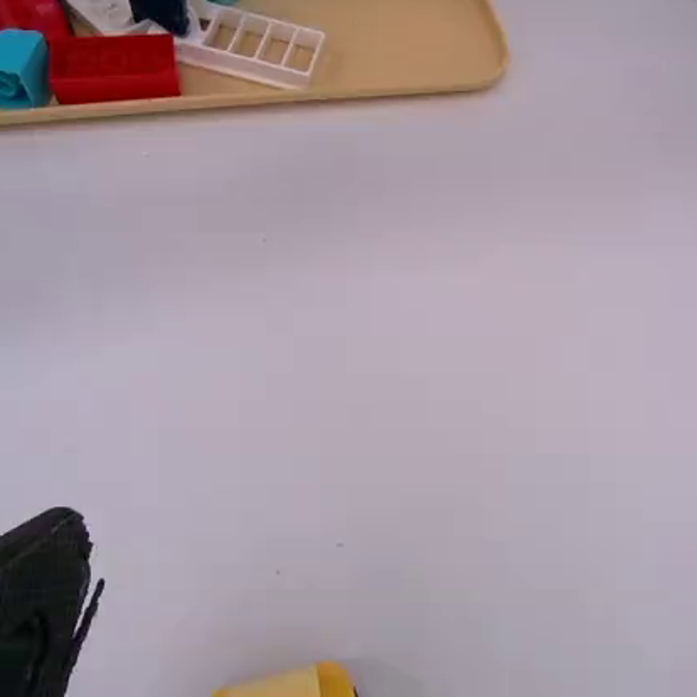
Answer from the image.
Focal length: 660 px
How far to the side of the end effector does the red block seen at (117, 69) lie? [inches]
left by 6.1 inches
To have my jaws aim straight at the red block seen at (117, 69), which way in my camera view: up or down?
up
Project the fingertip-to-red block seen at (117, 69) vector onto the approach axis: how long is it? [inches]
11.7 inches
